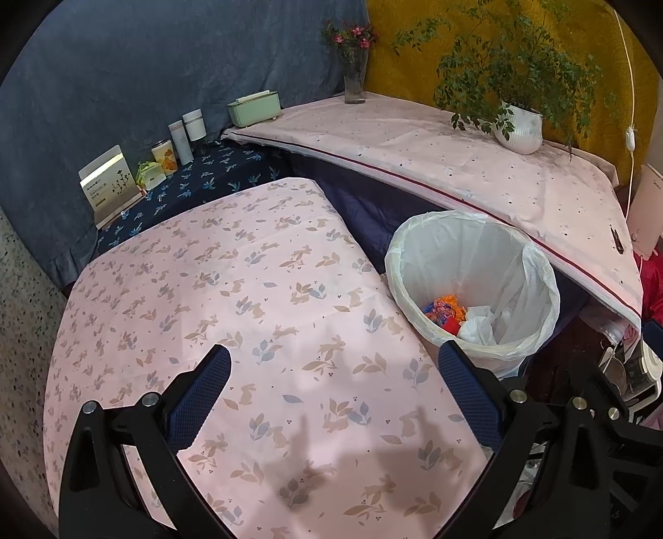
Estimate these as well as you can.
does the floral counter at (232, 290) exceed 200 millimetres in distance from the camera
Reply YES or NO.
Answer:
YES
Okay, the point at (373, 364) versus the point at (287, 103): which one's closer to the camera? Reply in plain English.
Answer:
Comparing the point at (373, 364) and the point at (287, 103), the smaller distance from the camera belongs to the point at (373, 364).
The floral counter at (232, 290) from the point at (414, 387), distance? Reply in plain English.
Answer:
Taking depth into account, the floral counter at (232, 290) and the point at (414, 387) are 260 millimetres apart.
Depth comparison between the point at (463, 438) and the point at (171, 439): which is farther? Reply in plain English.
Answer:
Of the two, the point at (463, 438) and the point at (171, 439), the farther is the point at (463, 438).
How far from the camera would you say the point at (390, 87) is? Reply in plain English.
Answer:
Measured from the camera, the point at (390, 87) is 992 millimetres away.
